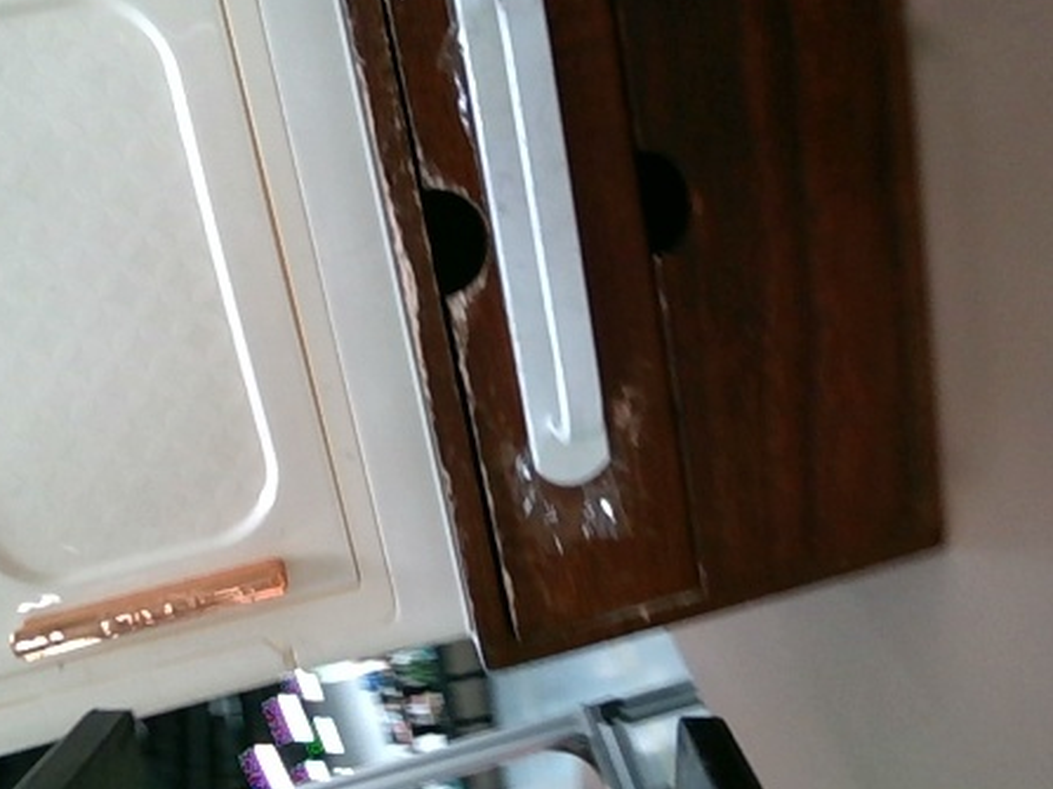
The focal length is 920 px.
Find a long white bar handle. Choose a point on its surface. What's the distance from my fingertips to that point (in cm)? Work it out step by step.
Where the fingertips would meet: pixel (398, 683), depth ≈ 16.3 cm
Long white bar handle: pixel (526, 201), depth ≈ 32.3 cm
Ahead = object depth - fingertip depth = 32.3 - 16.3 = 16.0 cm
Right of the fingertips ≈ 3.3 cm
Down from the fingertips ≈ -11.9 cm
Straight-line distance = √(ahead² + right² + down²) = √(16.0² + 3.3² + (-11.9)²) = 20.2 cm
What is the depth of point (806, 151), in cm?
35.3
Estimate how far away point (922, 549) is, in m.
0.409
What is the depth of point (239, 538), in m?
0.358
